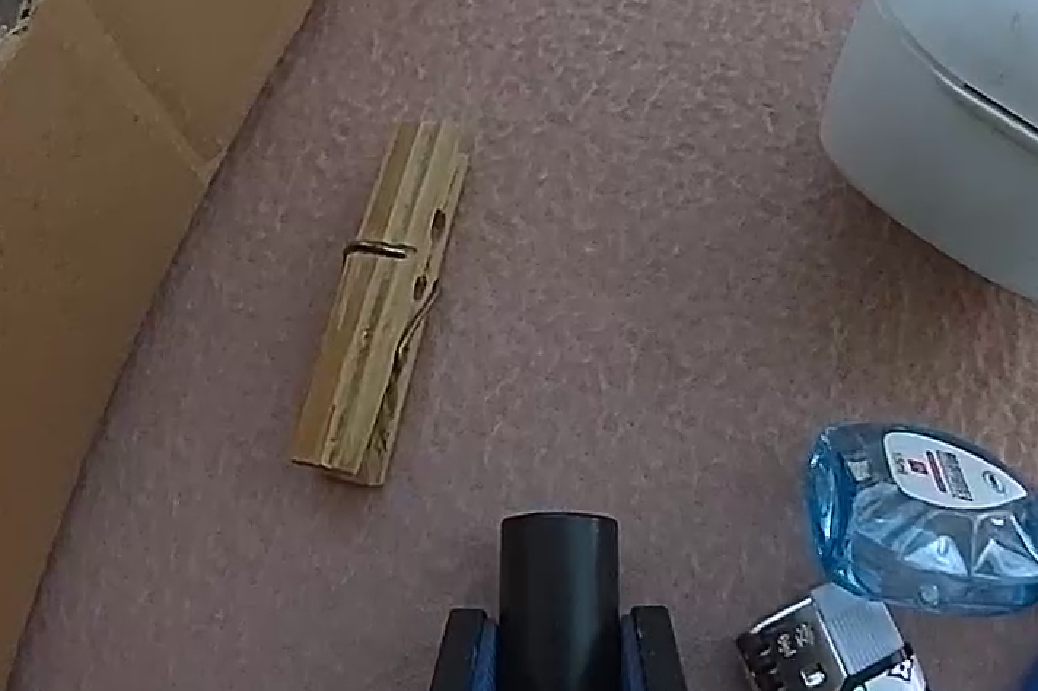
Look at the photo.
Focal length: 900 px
Operator: Which direction, right or left, is a sideways-moving arm going if it passes over the wooden clothespin before the small blue bottle at pixel (919, 519)?
[A] left
[B] right
Robot: B
Operator: Suppose a hand passes sideways just in front of the lens, blocking the wooden clothespin earlier than the black cylinder at pixel (554, 637). From which side, left or right, did it enter?
[A] right
[B] left
Robot: B
Operator: Looking from the bottom of the picture upward, is the small blue bottle at pixel (919, 519) seen earlier than the wooden clothespin?
[A] yes
[B] no
Robot: A
Operator: Suppose the picture is drawn on a screen starting at its top row. Which shows up first, the wooden clothespin or the small blue bottle at pixel (919, 519)?
[A] the wooden clothespin
[B] the small blue bottle
Robot: A
Operator: Does a leftward nudge carry the small blue bottle at pixel (919, 519) toward the centre or away from the centre of the image?
[A] toward the centre
[B] away from the centre
Robot: A
